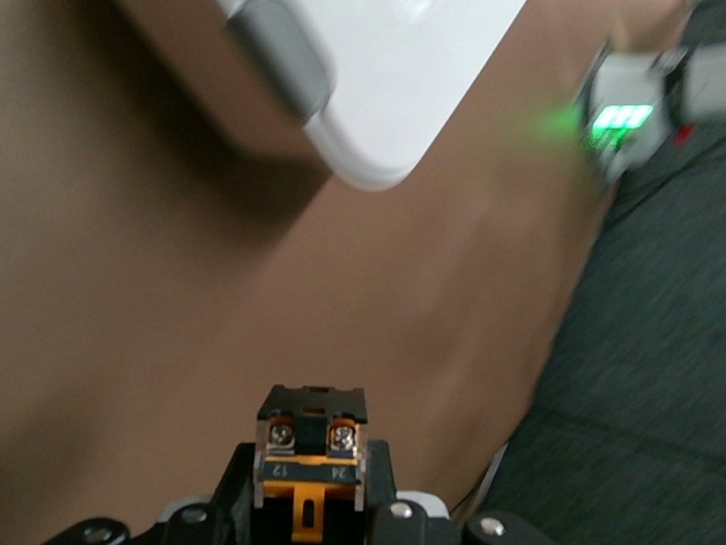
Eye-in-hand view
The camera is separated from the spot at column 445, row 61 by 375mm.
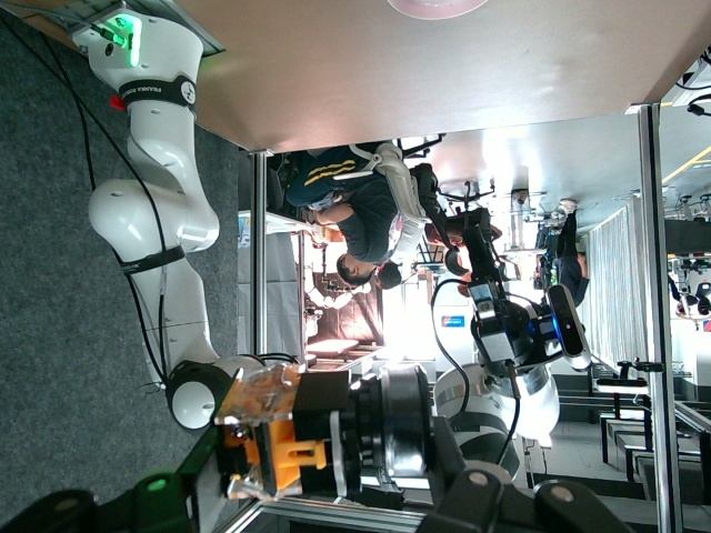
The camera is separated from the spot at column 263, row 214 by 1486mm.
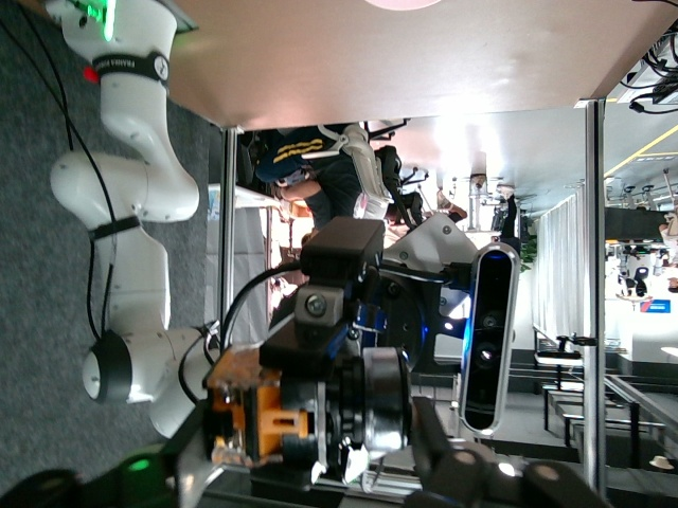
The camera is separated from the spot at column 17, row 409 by 812mm.
